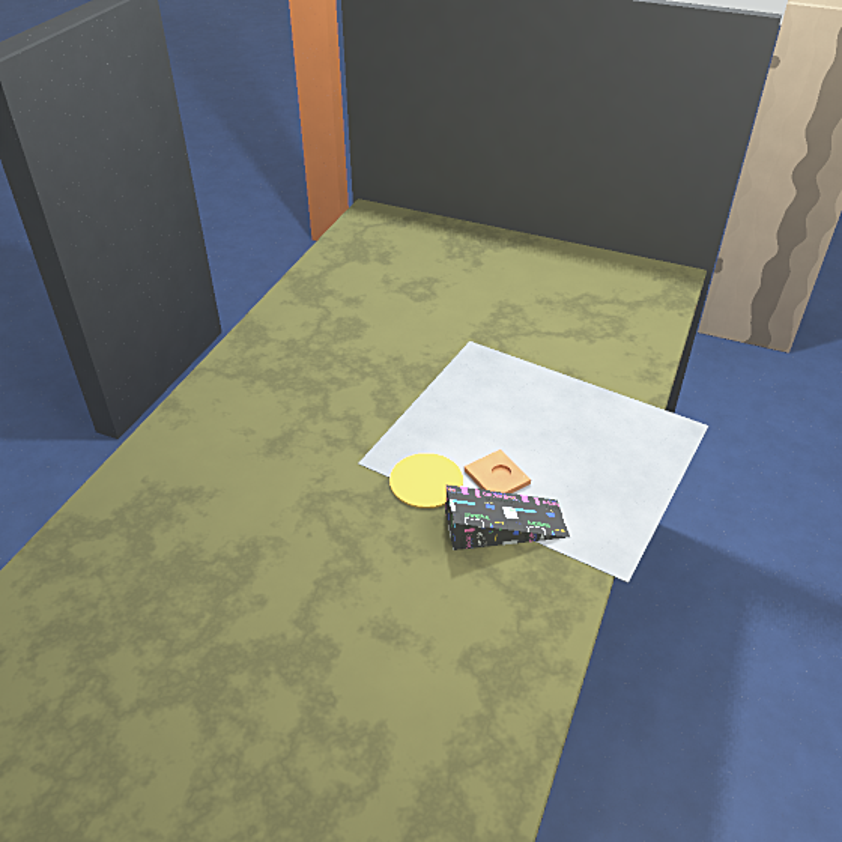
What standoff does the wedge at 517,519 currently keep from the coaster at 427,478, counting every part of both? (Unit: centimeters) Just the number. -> 1
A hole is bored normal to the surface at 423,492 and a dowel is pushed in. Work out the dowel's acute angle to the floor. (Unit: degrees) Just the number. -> 90
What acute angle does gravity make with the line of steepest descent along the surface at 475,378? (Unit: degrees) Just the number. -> 90
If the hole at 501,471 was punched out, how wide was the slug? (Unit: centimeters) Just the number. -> 3
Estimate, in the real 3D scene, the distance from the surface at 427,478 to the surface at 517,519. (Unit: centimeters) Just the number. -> 15
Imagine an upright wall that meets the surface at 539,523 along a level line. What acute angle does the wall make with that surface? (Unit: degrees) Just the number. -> 71
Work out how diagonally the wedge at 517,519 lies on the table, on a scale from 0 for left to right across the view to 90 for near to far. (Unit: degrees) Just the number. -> 8
